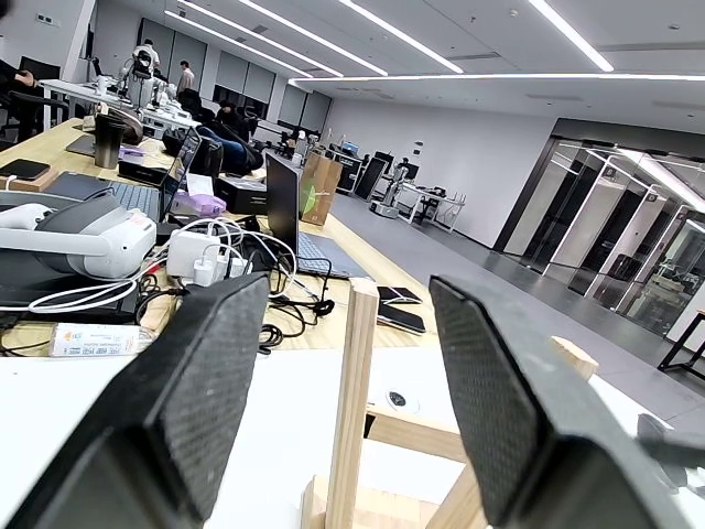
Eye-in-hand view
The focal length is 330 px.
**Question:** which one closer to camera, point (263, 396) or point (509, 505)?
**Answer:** Point (509, 505).

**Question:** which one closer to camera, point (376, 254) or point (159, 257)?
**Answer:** Point (159, 257).

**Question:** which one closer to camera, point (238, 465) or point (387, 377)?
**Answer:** Point (238, 465).

